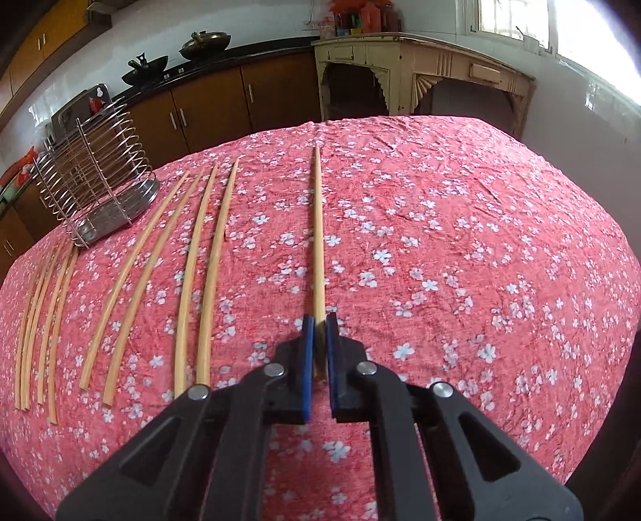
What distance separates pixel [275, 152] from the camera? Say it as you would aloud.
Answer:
Two hundred seventy-seven millimetres
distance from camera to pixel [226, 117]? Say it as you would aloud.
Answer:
One thousand seventy-five millimetres
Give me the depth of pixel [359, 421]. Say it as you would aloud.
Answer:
Sixty-seven millimetres
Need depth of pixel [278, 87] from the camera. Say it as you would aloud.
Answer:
One thousand fifty millimetres
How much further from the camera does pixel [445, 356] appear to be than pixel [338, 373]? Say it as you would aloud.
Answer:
Thirty-three millimetres
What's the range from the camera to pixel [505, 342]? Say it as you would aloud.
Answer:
One hundred nine millimetres
